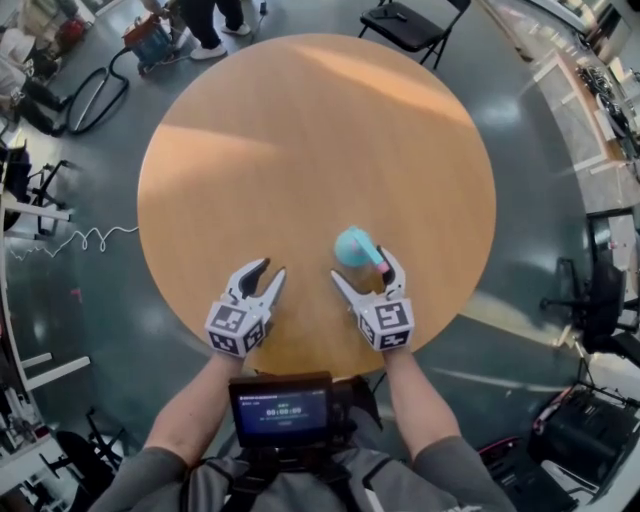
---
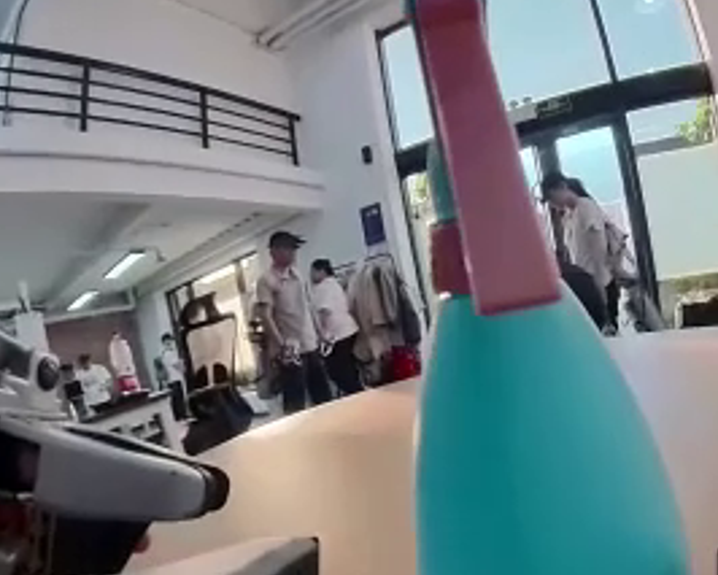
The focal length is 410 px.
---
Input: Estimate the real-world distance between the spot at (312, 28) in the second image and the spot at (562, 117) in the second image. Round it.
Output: 296 centimetres
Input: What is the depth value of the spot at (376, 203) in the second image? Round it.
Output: 423 centimetres
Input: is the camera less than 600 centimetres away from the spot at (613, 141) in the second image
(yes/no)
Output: Yes
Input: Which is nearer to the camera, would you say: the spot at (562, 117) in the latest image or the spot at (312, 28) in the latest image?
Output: The spot at (562, 117) in the latest image
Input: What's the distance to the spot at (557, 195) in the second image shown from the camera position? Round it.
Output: 205 centimetres
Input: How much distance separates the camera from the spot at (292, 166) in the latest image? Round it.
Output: 479 centimetres
